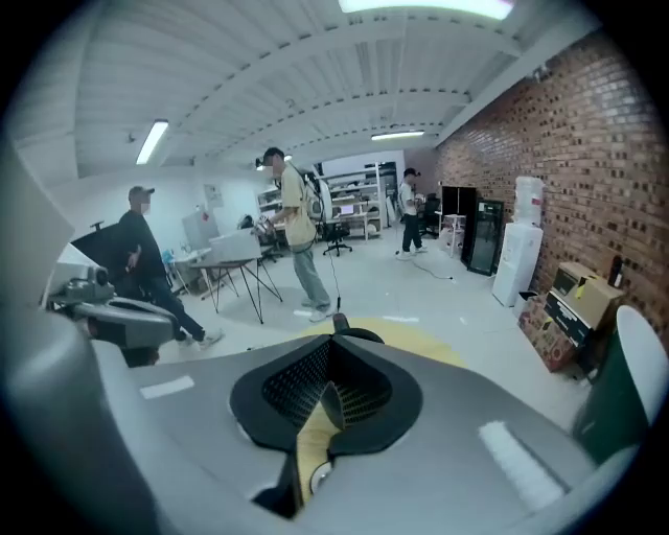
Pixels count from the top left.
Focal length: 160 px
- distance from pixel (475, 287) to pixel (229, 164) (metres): 5.934
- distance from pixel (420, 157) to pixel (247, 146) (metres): 4.728
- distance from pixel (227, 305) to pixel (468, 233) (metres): 3.895
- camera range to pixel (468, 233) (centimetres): 201.6
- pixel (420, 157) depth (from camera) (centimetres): 377.4
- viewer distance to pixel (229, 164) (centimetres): 349.4
